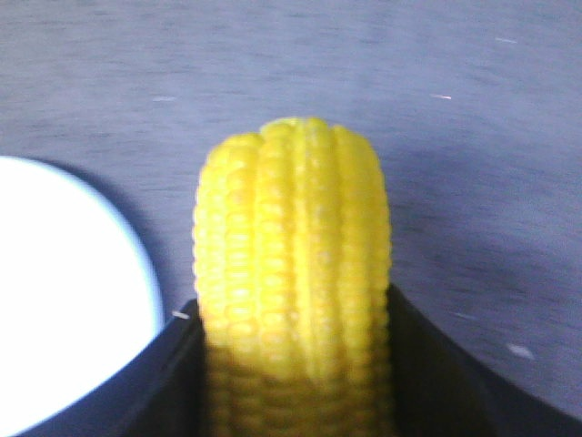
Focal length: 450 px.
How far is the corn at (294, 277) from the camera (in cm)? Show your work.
Physical size: about 4.4 cm
Opposite edges: (196, 278), (388, 277)
Size in the image = sqrt((388 - 196)^2 + (278 - 277)^2) = 192 px
Distance = focal length * physical size / size in the image = 450 * 4.4 / 192 = 10.3 cm
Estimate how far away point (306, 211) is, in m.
0.10
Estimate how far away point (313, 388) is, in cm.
9.0
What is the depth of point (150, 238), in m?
0.25
